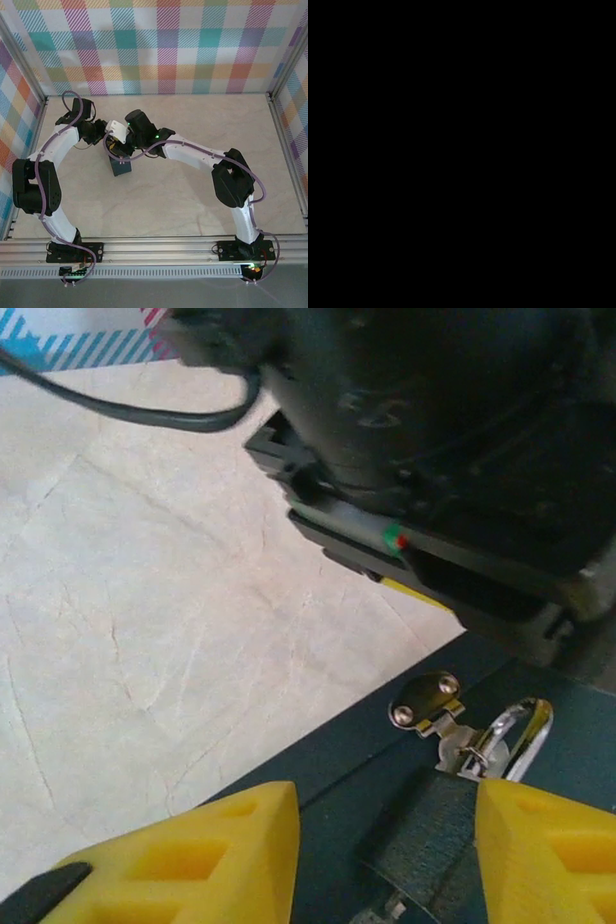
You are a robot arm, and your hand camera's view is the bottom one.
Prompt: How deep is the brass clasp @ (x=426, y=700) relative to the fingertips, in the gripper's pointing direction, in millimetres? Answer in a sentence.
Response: The brass clasp @ (x=426, y=700) lies ahead of the gripper tips, along the gripper axis, by 50 mm.

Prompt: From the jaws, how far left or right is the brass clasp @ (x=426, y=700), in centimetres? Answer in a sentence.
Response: The arm's lateral step to align the jaws with the brass clasp @ (x=426, y=700) is 1.2 cm right.

